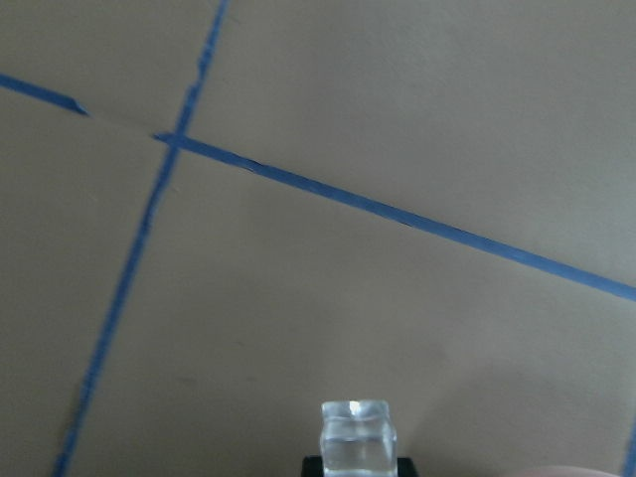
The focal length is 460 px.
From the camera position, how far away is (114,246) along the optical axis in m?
0.36

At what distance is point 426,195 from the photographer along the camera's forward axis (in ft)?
1.18

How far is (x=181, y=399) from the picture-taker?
0.35 meters

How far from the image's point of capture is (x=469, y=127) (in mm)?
362

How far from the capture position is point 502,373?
348 mm

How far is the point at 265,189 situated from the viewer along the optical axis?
1.182ft

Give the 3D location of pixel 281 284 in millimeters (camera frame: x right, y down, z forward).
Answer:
(-29, 37, 355)

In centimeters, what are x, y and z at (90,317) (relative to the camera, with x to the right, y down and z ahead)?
(-17.6, 6.2, 35.4)

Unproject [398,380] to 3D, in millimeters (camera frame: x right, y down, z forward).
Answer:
(61, 109, 349)

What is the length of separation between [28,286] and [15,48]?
7.63 inches

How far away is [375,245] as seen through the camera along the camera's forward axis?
1.170 feet

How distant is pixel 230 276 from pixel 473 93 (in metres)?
0.24

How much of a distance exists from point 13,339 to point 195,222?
166 mm

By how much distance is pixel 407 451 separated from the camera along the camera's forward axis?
0.34 metres

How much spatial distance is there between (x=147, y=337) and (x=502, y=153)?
310 millimetres

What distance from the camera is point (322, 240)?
1.172 feet

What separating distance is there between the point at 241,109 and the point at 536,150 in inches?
9.20

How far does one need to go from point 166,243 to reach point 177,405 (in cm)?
12.4
